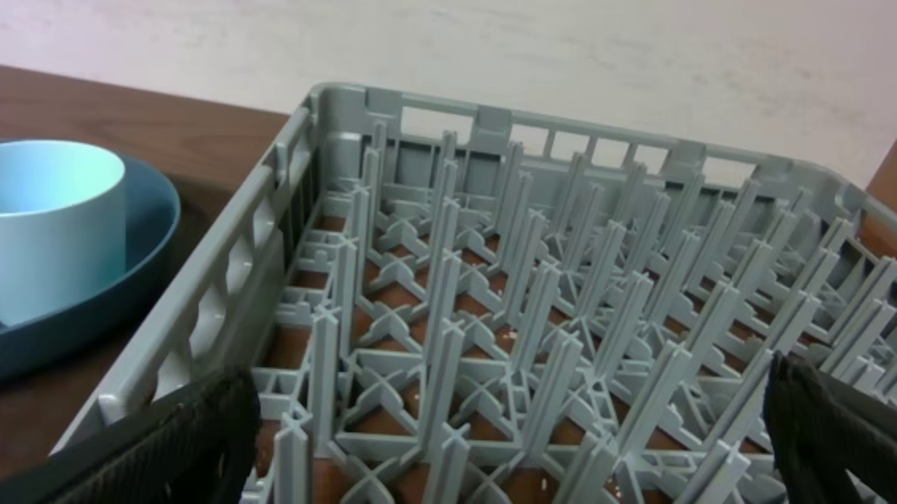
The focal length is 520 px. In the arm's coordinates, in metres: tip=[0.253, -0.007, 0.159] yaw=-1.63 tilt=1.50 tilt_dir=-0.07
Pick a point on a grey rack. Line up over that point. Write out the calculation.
Grey rack: at (477, 244)
Going straight down, the gripper lands: below the image
Gap right in the image ≈ 0.006 m
Gap up in the image ≈ 0.288 m
Image right, in the arm's axes = (cos(yaw), sin(yaw)) = (cos(-1.63), sin(-1.63)) = (-0.059, -0.998)
Image up, in the arm's axes = (-sin(yaw), cos(yaw)) = (0.998, -0.059)
Move = gap right × image right + gap up × image up = 0.006 × (-0.059, -0.998) + 0.288 × (0.998, -0.059) = (0.287, -0.023) m
New position = tip + move = (0.253, -0.007) + (0.287, -0.023) = (0.540, -0.030) m
Length of the move = √(0.287² + (-0.023)²) = 0.288 m
Lined up already (within 0.02 m)? 0.288 ≥ 0.02, so no
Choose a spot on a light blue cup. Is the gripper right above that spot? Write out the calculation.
Light blue cup: at (61, 264)
Going straight down, the gripper lands: below the image
Gap right in the image ≈ -0.203 m
Gap up in the image ≈ 0.141 m
Image right, in the arm's axes = (cos(yaw), sin(yaw)) = (cos(-1.63), sin(-1.63)) = (-0.059, -0.998)
Image up, in the arm's axes = (-sin(yaw), cos(yaw)) = (0.998, -0.059)
Move = gap right × image right + gap up × image up = -0.203 × (-0.059, -0.998) + 0.141 × (0.998, -0.059) = (0.153, 0.194) m
New position = tip + move = (0.253, -0.007) + (0.153, 0.194) = (0.406, 0.187) m
Length of the move = √(0.153² + 0.194²) = 0.247 m
Lined up (within 0.02 m)? 0.247 ≥ 0.02, so no
